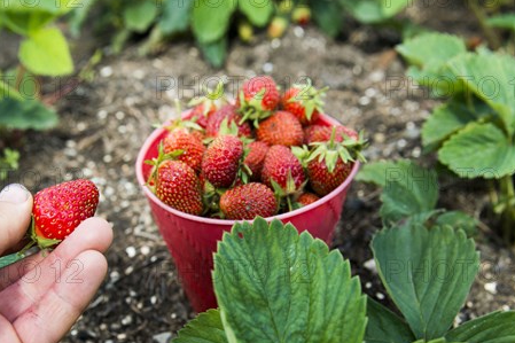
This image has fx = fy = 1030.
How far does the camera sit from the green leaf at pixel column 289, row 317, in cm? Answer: 44.0 cm
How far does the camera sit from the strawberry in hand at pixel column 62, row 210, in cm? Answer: 48.0 cm
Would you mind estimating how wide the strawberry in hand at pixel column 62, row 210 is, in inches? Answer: 0.9 in
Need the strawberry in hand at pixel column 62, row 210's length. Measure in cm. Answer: 3.8 cm
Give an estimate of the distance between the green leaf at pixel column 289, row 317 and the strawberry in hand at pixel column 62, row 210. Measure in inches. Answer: 4.8 in
